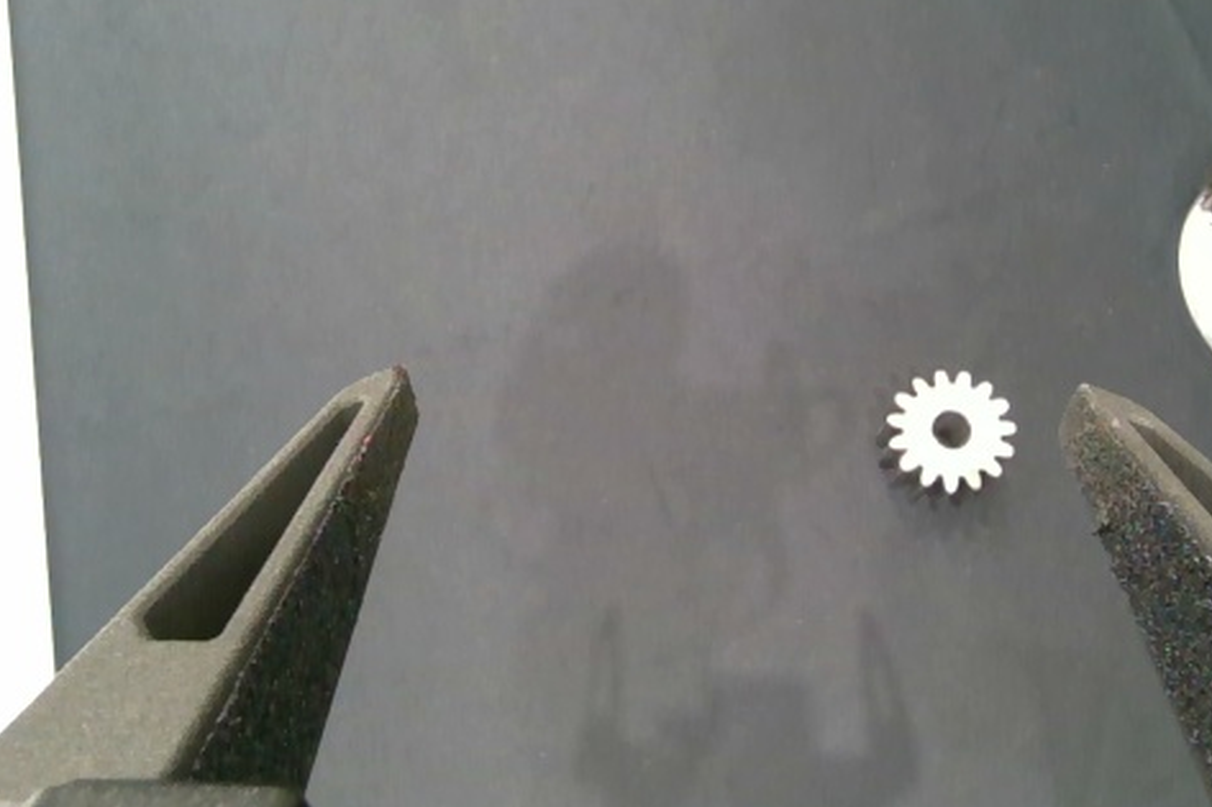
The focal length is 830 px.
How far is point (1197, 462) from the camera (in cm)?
10.3
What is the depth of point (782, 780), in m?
0.328
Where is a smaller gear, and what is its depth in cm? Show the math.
Location: (954, 447)
Opposite edges: (892, 426), (1009, 438)
Size in the image = √((1009 - 892)² + (438 - 426)²) = 118 px
Real size ≈ 4.6 cm
Depth = focal length × real size / size in the image = 830 × 4.6 / 118 = 32.4 cm
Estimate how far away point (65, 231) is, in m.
0.409
